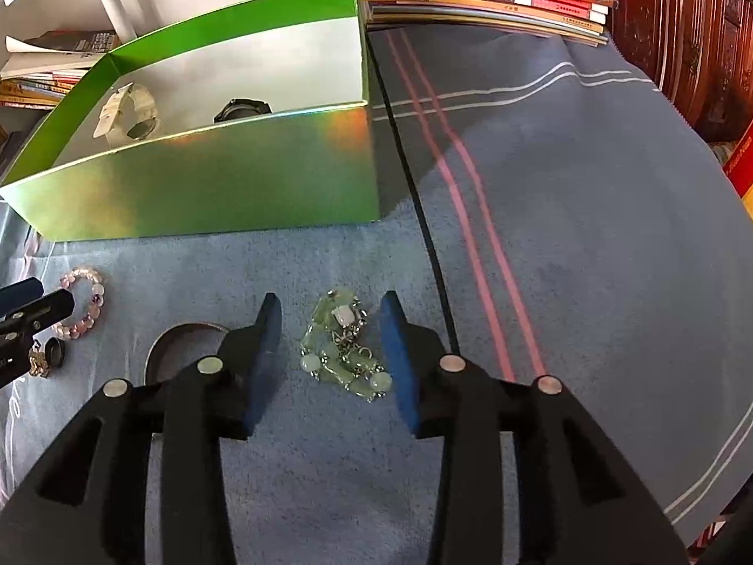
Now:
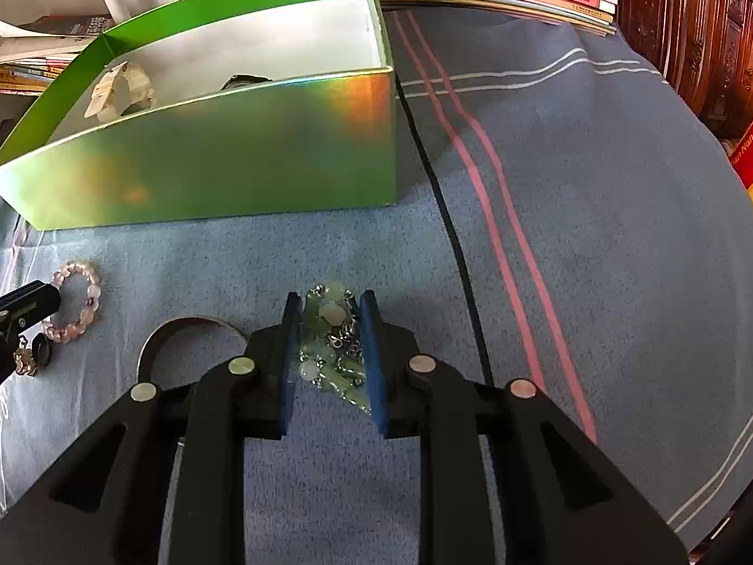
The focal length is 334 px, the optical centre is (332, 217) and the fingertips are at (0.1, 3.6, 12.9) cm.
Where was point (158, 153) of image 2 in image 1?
[164, 176]
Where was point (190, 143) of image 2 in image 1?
[193, 168]
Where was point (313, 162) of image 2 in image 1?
[304, 184]
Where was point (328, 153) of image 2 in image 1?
[317, 176]
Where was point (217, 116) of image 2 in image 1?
[217, 145]
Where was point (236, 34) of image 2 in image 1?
[235, 56]
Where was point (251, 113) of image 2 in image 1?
[247, 142]
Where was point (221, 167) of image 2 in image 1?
[222, 188]
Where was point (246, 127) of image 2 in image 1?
[243, 154]
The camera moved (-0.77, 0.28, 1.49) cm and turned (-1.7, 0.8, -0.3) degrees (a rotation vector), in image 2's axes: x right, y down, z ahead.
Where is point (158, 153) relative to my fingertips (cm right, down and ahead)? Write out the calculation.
Match in image 1: (164, 176)
Lens distortion: too large to triangulate
Estimated depth ≈ 12.7 cm
Right of the camera ≈ -7.5 cm
Down from the camera ≈ -2.7 cm
Offset = (right, down, depth) − fingertips = (-7.5, -2.7, 12.7) − (0.1, 3.6, 12.9) = (-7.6, -6.3, -0.2) cm
Between the fingers? no
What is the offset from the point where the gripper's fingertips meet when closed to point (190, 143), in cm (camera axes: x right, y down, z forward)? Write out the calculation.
Match in image 1: (193, 168)
Lens distortion: small
With the camera's turn undone = (193, 168) rotated by (1.7, -0.8, 0.3) degrees = (187, 157)
Parallax in y = 157 − 143 = 14 px
Pixels from centre = 157 − 217 = -60 px
Depth = (focal length × move down − pixels from centre × move ahead) / parallax = (334 × 0.28 − (-60) × 1.49) / 14 = (93.52 − (-89.4)) / 14 = 182.92 / 14 = 13.1 cm
Right of the camera ≈ -6.1 cm
Down from the camera ≈ -3.1 cm
Offset = (right, down, depth) − fingertips = (-6.1, -3.1, 13.1) − (0.1, 3.6, 12.9) = (-6.2, -6.7, 0.2) cm
Between the fingers? no
